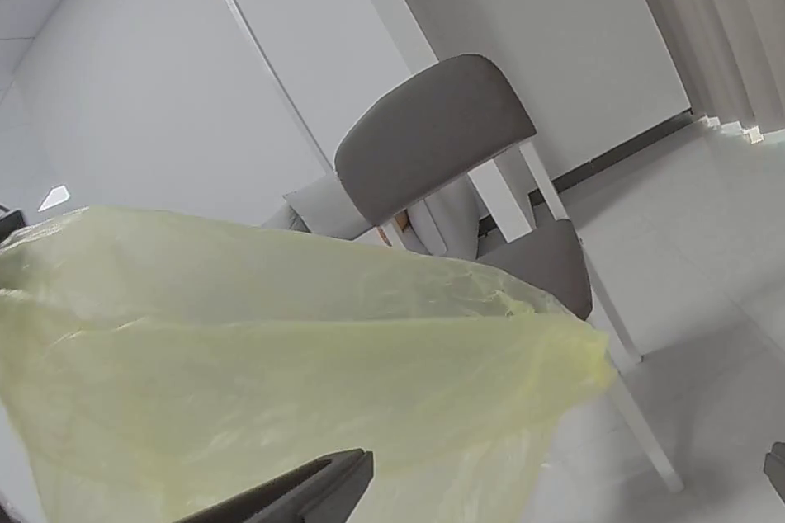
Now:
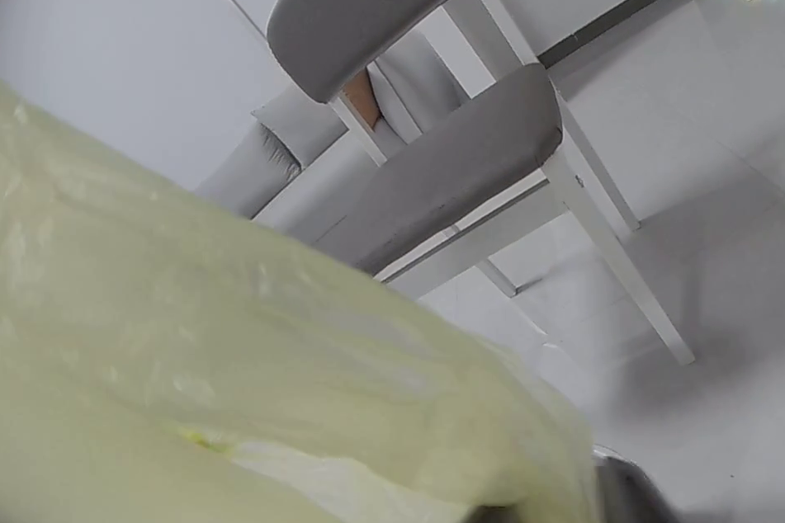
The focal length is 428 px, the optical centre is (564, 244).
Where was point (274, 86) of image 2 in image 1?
[307, 175]
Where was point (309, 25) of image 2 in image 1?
[373, 159]
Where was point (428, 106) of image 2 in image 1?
[453, 220]
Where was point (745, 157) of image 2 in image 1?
[740, 303]
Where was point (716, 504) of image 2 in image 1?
out of view
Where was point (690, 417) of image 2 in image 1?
out of view
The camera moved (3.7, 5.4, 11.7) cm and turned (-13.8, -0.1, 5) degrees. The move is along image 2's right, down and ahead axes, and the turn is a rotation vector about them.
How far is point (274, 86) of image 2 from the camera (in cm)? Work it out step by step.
In image 1: (307, 175)
Lens distortion: too large to triangulate
Depth ≈ 199.1 cm
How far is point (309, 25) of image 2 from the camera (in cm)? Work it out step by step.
In image 1: (373, 159)
Lens distortion: too large to triangulate
Depth ≈ 60.4 cm
